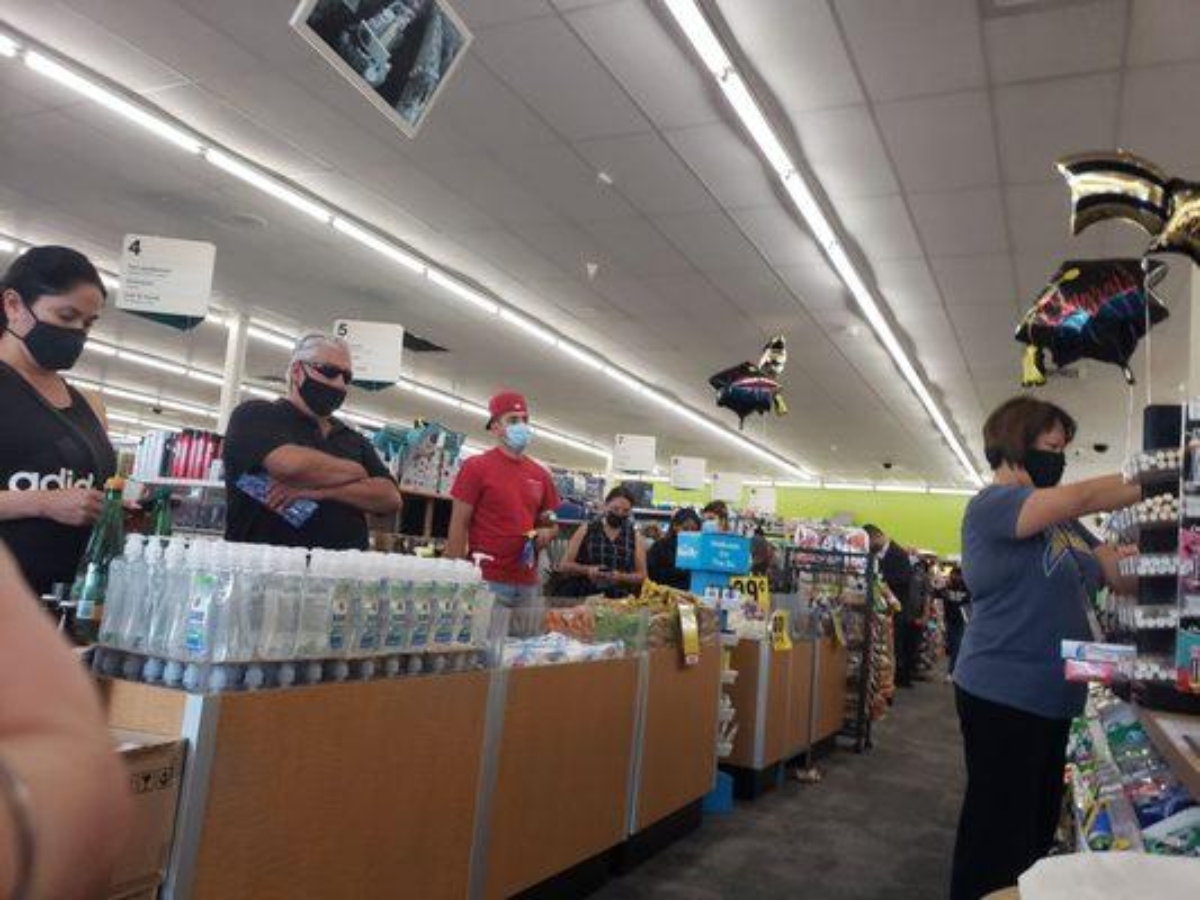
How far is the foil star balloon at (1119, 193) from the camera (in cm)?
262.9
